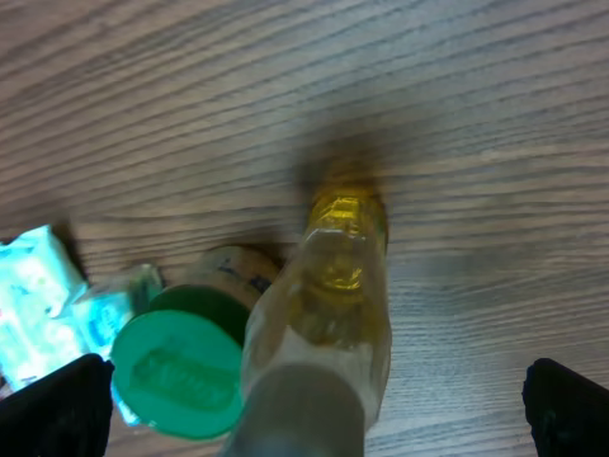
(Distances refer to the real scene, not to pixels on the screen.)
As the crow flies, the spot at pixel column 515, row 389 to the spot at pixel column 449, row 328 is 5.8 cm.
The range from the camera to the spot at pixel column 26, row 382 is 28.0 cm.
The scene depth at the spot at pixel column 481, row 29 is 19.3 cm.
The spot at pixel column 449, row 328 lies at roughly 24.0 cm from the camera.
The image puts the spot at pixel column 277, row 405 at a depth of 8.8 cm.
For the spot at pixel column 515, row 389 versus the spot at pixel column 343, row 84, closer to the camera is the spot at pixel column 343, row 84.
